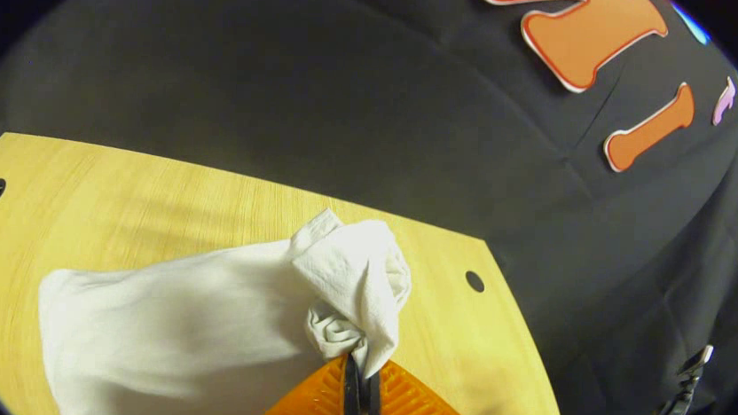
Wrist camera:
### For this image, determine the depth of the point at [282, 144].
Roughly 30.3 centimetres.

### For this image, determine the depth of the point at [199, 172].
Roughly 30.2 centimetres.

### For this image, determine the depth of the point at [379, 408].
Roughly 8.3 centimetres.

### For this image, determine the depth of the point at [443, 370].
Roughly 26.6 centimetres.

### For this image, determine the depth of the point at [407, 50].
Roughly 22.7 centimetres.

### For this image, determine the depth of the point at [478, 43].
Roughly 21.7 centimetres.

